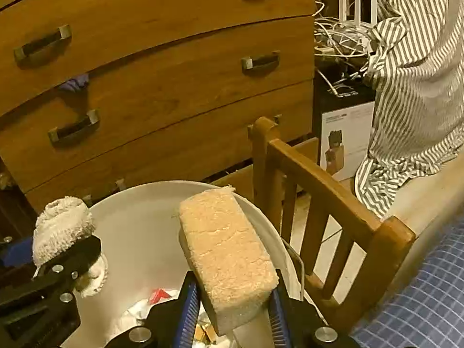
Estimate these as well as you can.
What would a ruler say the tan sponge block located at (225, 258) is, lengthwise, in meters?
0.057m

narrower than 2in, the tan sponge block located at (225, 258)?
Yes

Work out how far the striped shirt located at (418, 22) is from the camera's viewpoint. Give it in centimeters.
75.1cm

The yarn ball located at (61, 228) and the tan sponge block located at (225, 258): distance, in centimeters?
11.7cm

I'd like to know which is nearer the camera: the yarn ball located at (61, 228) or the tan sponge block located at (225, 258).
The tan sponge block

